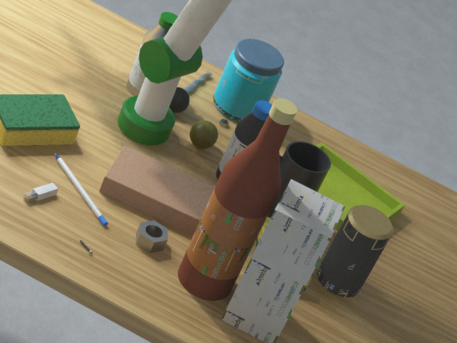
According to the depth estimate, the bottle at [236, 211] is 5.3 feet from the camera.
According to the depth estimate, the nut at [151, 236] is 5.7 feet from the camera.
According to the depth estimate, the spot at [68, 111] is 6.1 feet from the camera.
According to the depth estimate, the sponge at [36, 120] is 6.0 feet from the camera.
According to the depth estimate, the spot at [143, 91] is 6.2 feet from the camera.
